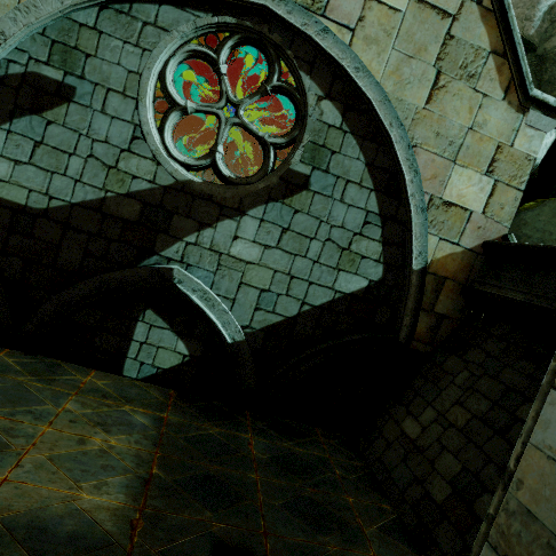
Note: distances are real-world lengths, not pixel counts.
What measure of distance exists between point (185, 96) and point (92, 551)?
11.7m

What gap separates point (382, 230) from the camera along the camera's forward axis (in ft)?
22.9

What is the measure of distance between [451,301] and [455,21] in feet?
16.7

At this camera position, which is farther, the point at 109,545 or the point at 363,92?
the point at 363,92

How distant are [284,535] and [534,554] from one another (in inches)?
96.4

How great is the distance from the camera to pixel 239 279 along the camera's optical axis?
6.68 meters

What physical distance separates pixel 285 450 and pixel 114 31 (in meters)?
7.34

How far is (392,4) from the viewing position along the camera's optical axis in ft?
20.6

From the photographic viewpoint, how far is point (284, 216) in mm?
6625

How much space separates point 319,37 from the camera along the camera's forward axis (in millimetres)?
6145

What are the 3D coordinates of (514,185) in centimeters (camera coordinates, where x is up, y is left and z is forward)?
(178, -453, 716)

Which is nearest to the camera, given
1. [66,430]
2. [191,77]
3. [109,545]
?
[109,545]

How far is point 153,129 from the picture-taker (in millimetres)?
6077

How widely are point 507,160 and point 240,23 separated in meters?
5.47

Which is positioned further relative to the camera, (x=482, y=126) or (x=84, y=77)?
(x=482, y=126)

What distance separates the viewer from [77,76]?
225 inches

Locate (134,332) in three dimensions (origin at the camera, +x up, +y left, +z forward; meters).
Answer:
(-0.95, 2.54, 6.39)

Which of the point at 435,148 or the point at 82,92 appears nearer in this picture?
the point at 82,92

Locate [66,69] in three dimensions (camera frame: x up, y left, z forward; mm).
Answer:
(3372, 3409, 5690)

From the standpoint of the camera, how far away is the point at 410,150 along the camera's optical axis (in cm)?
671

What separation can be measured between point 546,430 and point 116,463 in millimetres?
4629

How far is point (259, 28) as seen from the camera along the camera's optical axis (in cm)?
605

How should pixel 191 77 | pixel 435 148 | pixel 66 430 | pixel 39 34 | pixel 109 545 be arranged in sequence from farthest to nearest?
pixel 191 77, pixel 435 148, pixel 39 34, pixel 66 430, pixel 109 545
